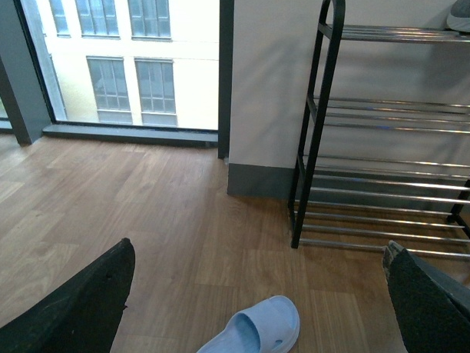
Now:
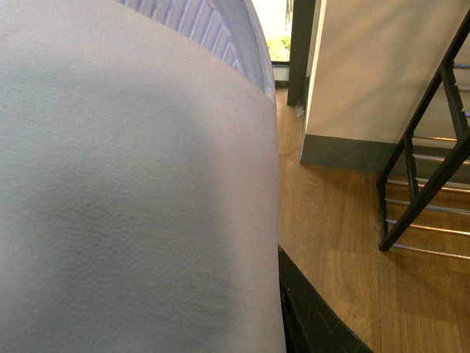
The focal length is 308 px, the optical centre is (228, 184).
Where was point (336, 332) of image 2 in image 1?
on the gripper
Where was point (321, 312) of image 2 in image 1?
on the gripper
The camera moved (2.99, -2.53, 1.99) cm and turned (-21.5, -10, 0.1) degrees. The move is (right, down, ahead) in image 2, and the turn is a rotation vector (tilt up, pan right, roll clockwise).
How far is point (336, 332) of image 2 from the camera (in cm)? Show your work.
Match in image 1: it moves with the camera, so can't triangulate
Depth ≈ 6.3 cm
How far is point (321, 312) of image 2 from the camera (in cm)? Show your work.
Match in image 1: it moves with the camera, so can't triangulate
Depth ≈ 6.8 cm
